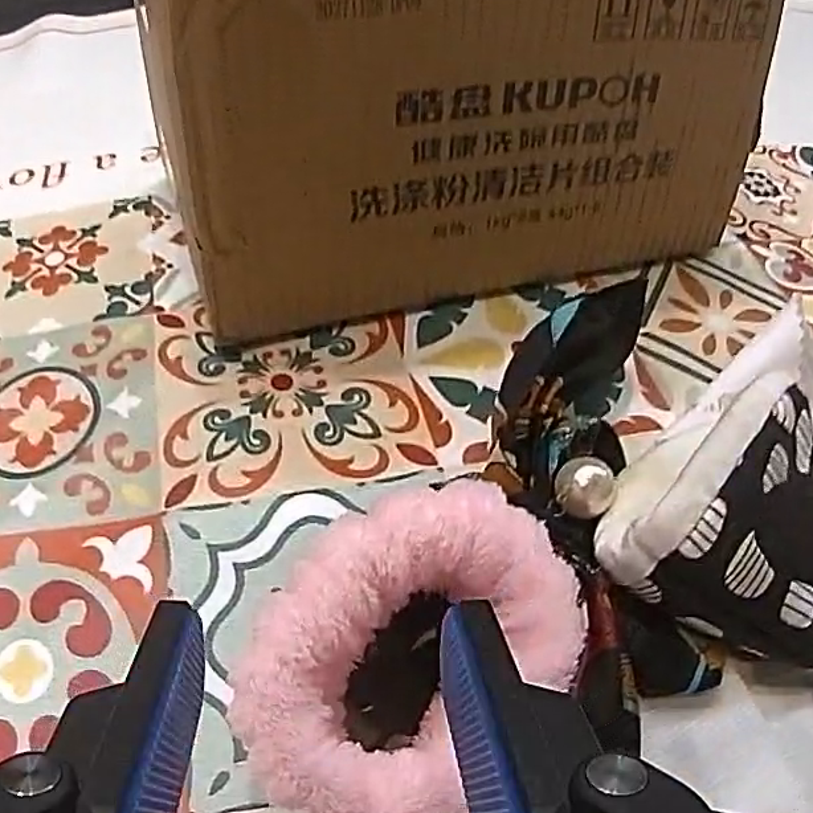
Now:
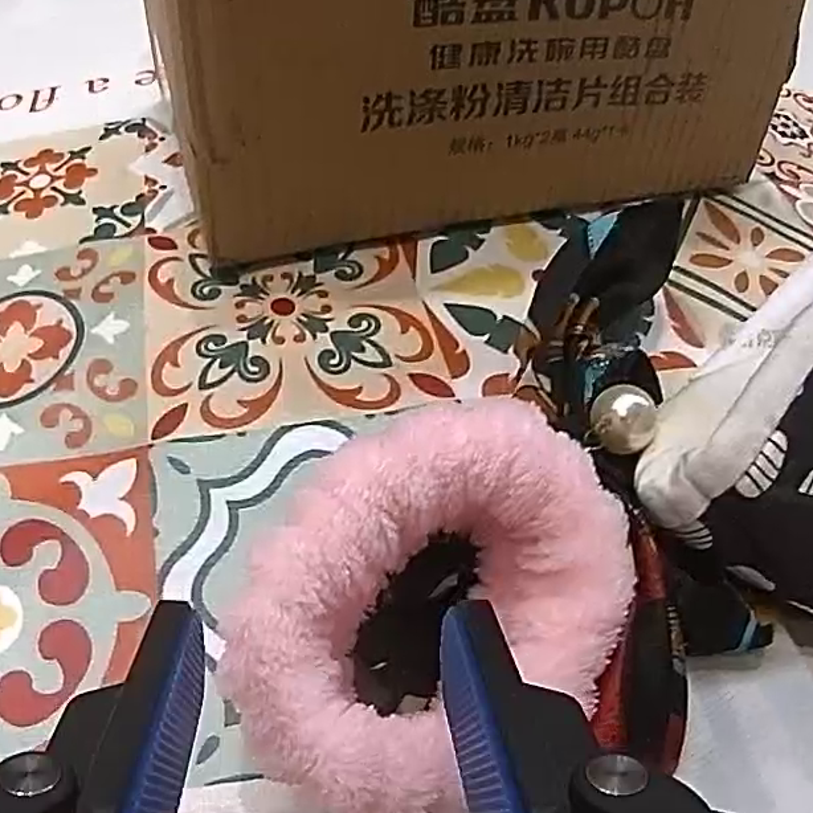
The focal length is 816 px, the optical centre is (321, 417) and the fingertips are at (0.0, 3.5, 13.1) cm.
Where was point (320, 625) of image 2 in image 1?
[313, 676]
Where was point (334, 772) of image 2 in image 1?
[327, 799]
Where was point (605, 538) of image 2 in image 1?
[557, 598]
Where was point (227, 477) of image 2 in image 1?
[233, 541]
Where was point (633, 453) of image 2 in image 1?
[593, 517]
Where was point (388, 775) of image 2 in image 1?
[372, 800]
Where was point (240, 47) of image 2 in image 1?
[238, 152]
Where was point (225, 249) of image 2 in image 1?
[228, 329]
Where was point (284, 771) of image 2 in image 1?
[285, 798]
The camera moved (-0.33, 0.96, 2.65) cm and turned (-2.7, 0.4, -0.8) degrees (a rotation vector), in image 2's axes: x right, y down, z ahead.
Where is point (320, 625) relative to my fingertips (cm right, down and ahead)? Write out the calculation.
In image 1: (313, 676)
Lens distortion: small
Without the rotation = (313, 676) rotated by (2.7, -0.4, 0.8) degrees = (304, 634)
Shift in x = 304 - 320 = -16 px
Pixels from centre = 304 - 321 = -17 px
Depth = (focal length * move right - pixels from centre * move ahead) / shift = (816 * (-0.33) - (-17) * 2.65) / (-16) = (-269.28 - (-45.05)) / (-16) = -224.23 / (-16) = 14.0 cm
Right of the camera = (x - centre x) * depth / focal length = (320 - 321) * 14.0 / 816 = 0.0 cm
Down from the camera = (y - centre y) * depth / focal length = (625 - 417) * 14.0 / 816 = 3.6 cm
From the fingertips = (right, down, depth) - fingertips = (0.0, 3.6, 14.0) - (0.0, 3.5, 13.1) = (0.0, 0.1, 0.9) cm
Between the fingers? maybe
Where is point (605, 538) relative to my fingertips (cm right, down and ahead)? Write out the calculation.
In image 1: (557, 598)
Lens distortion: small
Without the rotation = (557, 598) rotated by (2.7, -0.4, 0.8) degrees = (546, 561)
Shift in x = 546 - 605 = -59 px
Pixels from centre = 546 - 321 = 225 px
Depth = (focal length * move right - pixels from centre * move ahead) / shift = (816 * (-0.33) - 225 * 2.65) / (-59) = (-269.28 - 596.25) / (-59) = -865.53 / (-59) = 14.7 cm
Right of the camera: about 5.4 cm
Down from the camera: about 2.3 cm
From the fingertips = (right, down, depth) - fingertips = (5.4, 2.3, 14.7) - (0.0, 3.5, 13.1) = (5.4, -1.2, 1.6) cm
Between the fingers? no
